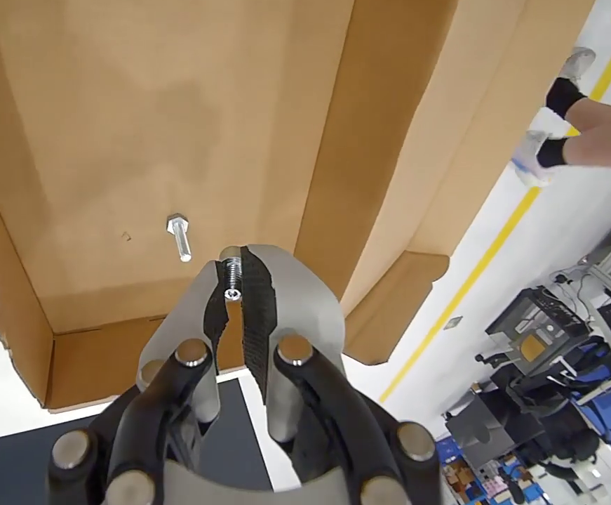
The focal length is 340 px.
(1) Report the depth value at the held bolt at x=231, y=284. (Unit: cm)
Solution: That's 12.6 centimetres.
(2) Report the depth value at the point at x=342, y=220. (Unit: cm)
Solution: That's 24.2 centimetres.
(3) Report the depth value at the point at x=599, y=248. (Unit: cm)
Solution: That's 264.2 centimetres.
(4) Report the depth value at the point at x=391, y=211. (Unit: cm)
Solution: That's 23.5 centimetres.
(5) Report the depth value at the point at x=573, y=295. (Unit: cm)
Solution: That's 267.0 centimetres.
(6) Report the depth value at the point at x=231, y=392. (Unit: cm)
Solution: That's 99.5 centimetres.
